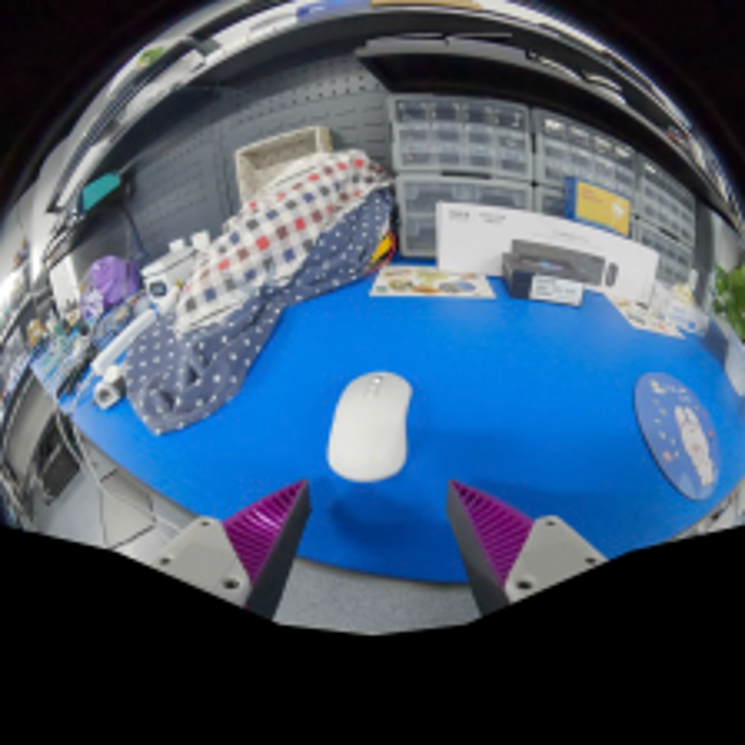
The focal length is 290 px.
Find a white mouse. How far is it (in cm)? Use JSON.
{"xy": [367, 430], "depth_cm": 22.1}
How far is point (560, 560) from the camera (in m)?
0.063
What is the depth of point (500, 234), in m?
0.453
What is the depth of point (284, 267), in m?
0.430
